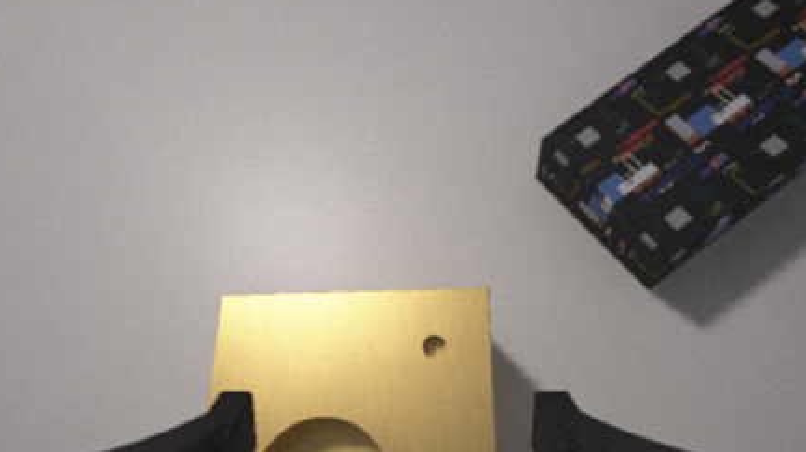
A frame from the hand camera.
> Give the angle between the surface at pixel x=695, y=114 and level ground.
0 degrees.
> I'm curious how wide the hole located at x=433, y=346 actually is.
1 cm.
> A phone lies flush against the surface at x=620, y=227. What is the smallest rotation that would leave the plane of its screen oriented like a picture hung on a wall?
1 degree.
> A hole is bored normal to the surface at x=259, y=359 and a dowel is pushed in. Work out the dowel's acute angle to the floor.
90 degrees.
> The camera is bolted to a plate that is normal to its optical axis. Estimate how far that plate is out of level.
27 degrees.
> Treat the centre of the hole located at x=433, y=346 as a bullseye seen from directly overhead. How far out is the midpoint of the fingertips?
3 cm.
